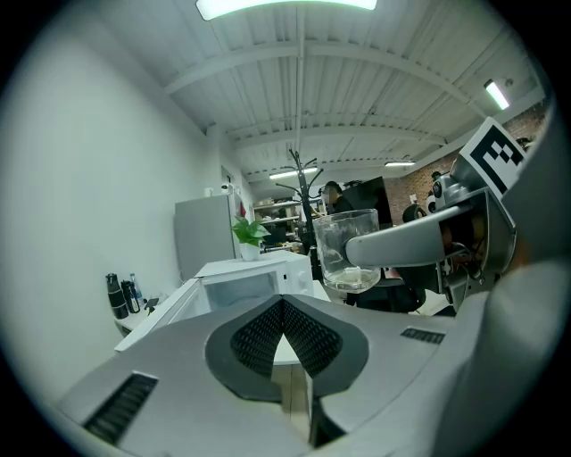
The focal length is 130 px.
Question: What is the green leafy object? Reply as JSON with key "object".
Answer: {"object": "potted plant"}

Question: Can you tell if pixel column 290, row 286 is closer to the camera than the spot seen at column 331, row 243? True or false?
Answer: false

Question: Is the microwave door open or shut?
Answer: The microwave door is open.

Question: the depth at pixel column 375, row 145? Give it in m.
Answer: 2.72

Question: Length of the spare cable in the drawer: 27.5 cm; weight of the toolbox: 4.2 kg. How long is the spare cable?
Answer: 27.5 cm

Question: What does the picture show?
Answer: A wrist-camera view of a robot gripper in a white room, with another gripper holding a clear glass container near a white microwave and a potted plant.

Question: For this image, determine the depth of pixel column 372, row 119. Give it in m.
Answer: 1.88

